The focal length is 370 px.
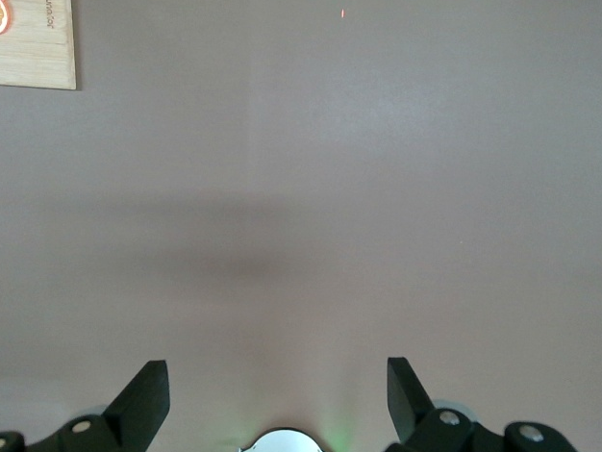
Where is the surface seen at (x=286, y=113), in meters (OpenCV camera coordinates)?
(-0.024, -0.179, 0.596)

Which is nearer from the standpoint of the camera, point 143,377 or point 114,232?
point 143,377

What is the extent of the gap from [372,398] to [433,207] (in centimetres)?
37.7

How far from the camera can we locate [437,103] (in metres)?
0.587

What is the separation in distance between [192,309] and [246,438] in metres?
0.287

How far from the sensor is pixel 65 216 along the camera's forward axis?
0.641 m

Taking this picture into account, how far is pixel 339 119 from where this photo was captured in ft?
1.955

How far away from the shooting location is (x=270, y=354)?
68.5 centimetres

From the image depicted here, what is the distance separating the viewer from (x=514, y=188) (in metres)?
0.611

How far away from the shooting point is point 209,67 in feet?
1.920

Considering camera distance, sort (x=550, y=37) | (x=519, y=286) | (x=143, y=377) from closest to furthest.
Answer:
(x=143, y=377) < (x=550, y=37) < (x=519, y=286)

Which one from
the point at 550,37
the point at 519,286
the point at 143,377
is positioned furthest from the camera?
the point at 519,286

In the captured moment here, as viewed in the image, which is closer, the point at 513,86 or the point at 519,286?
the point at 513,86

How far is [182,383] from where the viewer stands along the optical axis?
2.303 ft

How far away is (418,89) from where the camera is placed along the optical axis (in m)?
0.583

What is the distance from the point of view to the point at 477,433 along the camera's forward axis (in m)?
0.100

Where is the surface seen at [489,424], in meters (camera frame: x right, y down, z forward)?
(0.363, 0.382, 0.703)

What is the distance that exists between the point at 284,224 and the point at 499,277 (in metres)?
0.386

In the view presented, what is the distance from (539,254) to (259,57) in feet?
1.876

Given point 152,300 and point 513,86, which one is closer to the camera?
point 513,86

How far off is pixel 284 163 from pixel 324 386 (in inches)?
16.46

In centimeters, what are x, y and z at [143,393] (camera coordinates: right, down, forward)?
(-5.4, 5.8, 12.6)

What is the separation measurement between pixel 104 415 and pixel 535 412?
82.4 cm
